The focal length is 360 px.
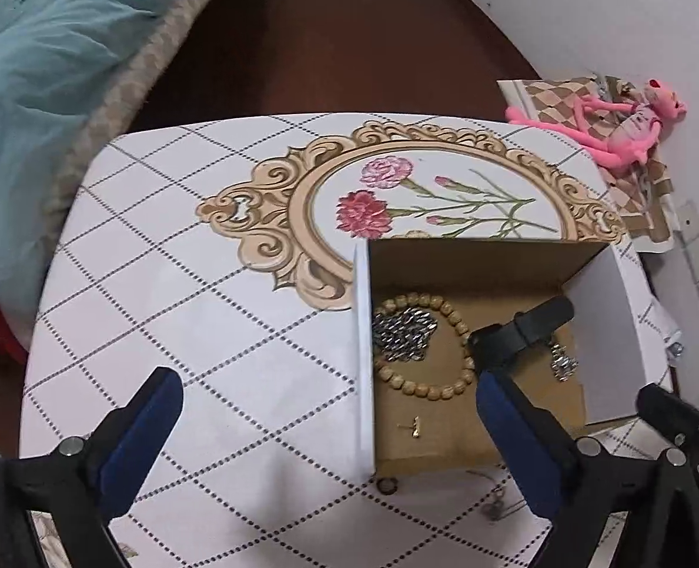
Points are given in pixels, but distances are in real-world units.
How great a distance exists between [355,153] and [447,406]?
22.3 cm

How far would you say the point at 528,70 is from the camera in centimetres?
107.5

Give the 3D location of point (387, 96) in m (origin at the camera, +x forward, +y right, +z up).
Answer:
(1.018, 0.125, 0.585)

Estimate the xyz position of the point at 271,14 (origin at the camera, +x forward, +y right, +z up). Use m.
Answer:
(1.284, -0.340, 1.226)

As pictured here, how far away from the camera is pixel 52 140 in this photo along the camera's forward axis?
24.2 cm

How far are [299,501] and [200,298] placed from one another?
0.155 meters

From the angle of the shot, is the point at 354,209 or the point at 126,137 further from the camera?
the point at 126,137

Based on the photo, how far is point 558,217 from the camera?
0.957 ft

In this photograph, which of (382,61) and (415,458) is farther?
(382,61)

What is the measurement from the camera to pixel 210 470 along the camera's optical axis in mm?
195

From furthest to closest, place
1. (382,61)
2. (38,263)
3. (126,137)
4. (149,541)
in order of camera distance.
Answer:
(382,61), (126,137), (38,263), (149,541)

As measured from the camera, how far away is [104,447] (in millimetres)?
64

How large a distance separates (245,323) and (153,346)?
0.071 meters

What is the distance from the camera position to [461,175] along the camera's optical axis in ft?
0.997

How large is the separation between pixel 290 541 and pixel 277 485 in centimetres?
3.9

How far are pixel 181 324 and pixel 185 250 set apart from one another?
6.2 cm

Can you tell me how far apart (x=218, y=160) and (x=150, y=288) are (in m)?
0.134

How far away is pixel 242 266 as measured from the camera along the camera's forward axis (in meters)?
0.257

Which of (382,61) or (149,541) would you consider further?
(382,61)

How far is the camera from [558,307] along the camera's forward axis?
20.0 centimetres

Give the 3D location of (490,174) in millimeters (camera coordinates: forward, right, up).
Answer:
(307, 132, 99)

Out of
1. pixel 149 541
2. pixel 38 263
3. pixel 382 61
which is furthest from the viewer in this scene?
pixel 382 61

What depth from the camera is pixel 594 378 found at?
0.210m
